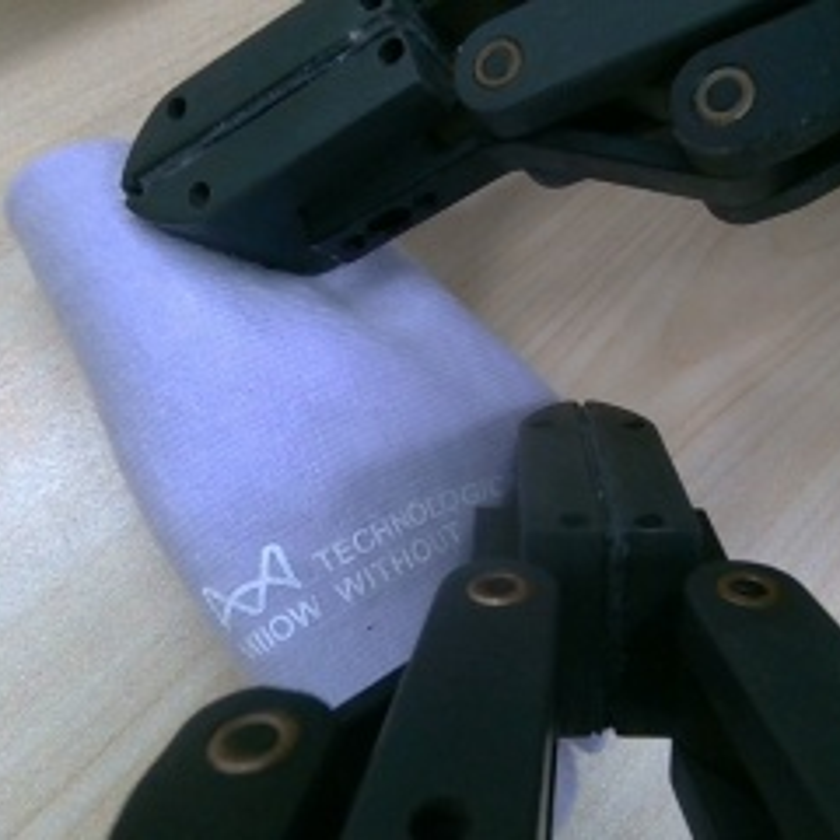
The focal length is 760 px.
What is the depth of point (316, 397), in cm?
9.1
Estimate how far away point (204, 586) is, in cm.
8.7
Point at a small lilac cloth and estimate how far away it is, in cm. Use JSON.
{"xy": [313, 400], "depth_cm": 9.1}
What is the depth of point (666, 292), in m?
0.15
